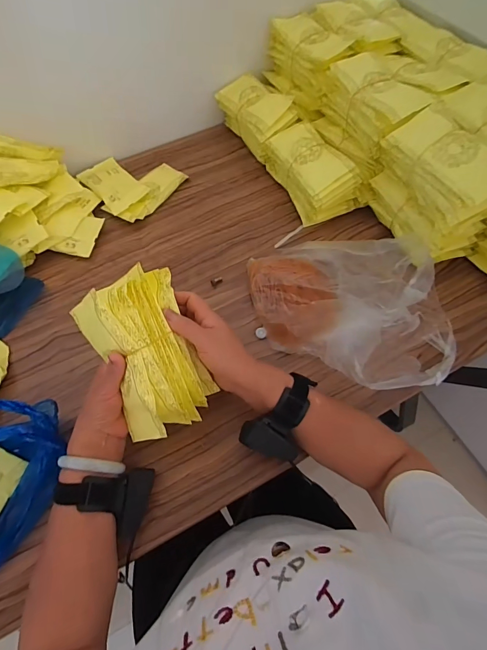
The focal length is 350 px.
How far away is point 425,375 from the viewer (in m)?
0.486

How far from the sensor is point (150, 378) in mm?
370

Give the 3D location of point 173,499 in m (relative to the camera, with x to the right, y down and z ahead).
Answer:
(-0.088, 0.219, 0.438)

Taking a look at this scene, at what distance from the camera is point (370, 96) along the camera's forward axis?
54.6 cm

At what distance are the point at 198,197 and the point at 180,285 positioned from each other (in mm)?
211

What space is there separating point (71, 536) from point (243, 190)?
0.617 meters

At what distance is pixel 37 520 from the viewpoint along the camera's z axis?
1.378ft

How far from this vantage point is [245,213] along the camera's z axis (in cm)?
66.5

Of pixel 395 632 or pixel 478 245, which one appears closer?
pixel 395 632

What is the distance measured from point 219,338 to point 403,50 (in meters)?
0.647

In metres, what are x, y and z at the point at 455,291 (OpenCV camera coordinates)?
(0.344, -0.054, 0.565)

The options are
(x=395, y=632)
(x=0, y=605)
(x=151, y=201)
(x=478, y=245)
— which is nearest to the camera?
(x=395, y=632)

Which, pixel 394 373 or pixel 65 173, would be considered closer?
pixel 394 373

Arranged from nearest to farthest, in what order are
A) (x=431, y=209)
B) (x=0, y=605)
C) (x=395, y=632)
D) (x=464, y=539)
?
1. (x=395, y=632)
2. (x=464, y=539)
3. (x=0, y=605)
4. (x=431, y=209)

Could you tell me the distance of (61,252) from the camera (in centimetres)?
61.7

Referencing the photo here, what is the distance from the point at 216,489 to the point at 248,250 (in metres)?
0.388

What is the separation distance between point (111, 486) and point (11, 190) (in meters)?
0.532

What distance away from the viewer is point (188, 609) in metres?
0.323

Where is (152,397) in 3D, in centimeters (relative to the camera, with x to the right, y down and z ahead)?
(-9.6, 7.6, 36.5)

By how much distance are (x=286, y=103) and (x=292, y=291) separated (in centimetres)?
37.9

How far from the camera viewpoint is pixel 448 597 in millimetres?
243

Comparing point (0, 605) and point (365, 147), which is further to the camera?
point (365, 147)

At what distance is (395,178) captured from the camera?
1.858 feet
